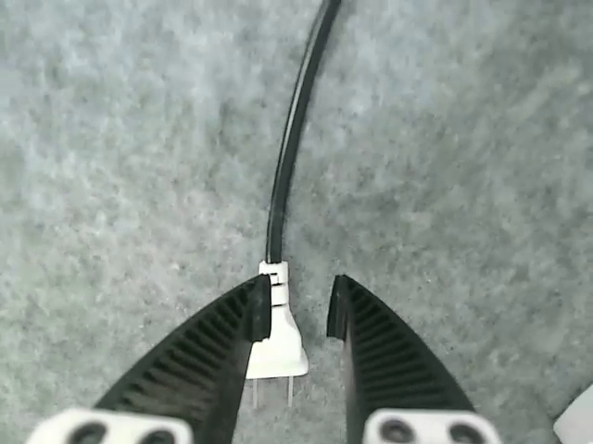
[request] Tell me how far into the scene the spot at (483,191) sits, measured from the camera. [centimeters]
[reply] 13.9 cm
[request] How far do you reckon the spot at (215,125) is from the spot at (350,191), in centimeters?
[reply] 4.8 cm
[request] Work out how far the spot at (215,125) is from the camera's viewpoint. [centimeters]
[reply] 13.0 cm
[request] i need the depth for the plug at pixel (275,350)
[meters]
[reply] 0.139 m
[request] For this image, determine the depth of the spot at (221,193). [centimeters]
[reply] 13.6 cm
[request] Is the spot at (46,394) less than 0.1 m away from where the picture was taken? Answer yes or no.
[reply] no
